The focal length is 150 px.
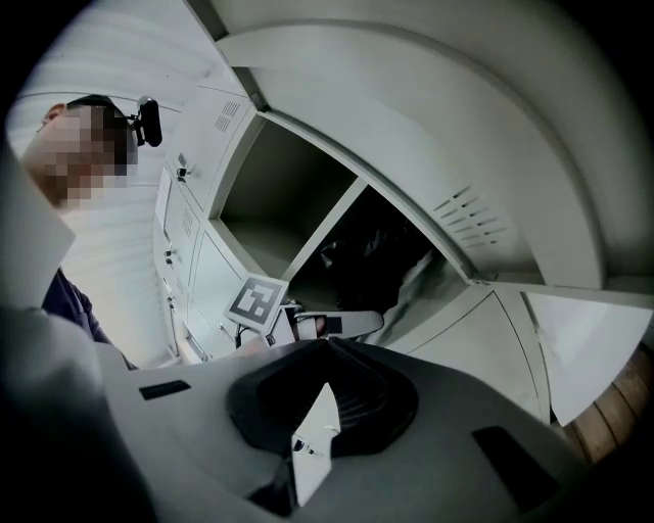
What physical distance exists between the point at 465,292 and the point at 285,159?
45.0 centimetres

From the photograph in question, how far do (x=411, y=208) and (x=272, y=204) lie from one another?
41.8 cm

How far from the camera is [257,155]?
0.266 m

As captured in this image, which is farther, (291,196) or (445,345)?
(291,196)

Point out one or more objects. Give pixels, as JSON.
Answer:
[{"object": "umbrella", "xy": [373, 259]}]

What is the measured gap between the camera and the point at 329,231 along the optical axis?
25.5 centimetres

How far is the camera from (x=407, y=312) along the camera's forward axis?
9.27 inches

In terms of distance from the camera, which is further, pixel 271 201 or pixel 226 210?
pixel 271 201

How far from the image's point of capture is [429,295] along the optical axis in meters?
0.214

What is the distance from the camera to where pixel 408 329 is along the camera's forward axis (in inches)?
7.75

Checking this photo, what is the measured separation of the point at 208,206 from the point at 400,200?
0.366m

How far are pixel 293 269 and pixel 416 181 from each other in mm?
245

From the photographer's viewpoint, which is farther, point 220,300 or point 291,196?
point 291,196

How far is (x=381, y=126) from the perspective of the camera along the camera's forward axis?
0.102m

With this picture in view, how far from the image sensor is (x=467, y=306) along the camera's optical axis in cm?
15.1

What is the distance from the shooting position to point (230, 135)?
221 millimetres

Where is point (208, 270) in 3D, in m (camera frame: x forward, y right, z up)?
(0.327, -0.295, -0.024)

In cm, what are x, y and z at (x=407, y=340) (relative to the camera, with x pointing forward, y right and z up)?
(19.1, 11.2, -11.4)
